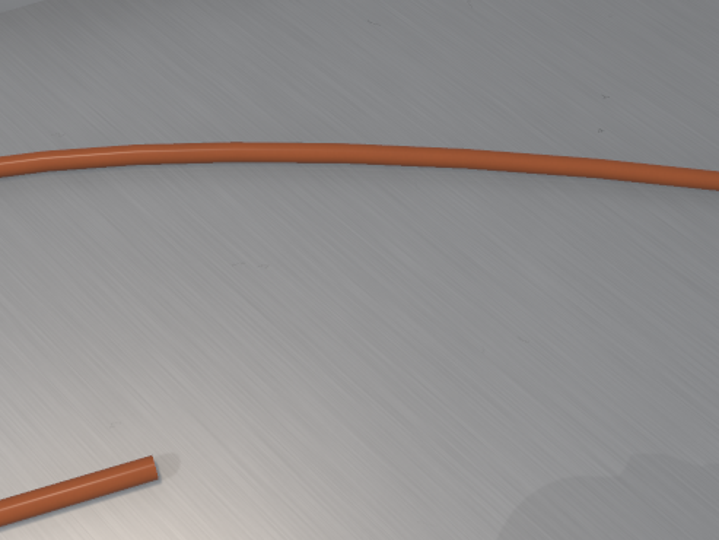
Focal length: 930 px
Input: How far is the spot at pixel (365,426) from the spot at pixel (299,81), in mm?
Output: 114
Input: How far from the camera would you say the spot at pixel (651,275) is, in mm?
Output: 256
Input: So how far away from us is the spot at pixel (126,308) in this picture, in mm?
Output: 234
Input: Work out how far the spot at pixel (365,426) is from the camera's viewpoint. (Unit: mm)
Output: 223
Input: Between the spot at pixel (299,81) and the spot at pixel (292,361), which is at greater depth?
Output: spot at pixel (299,81)
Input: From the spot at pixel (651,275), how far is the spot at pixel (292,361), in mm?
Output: 102
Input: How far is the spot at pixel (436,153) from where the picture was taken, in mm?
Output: 265
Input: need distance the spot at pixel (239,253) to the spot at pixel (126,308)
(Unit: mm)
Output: 33
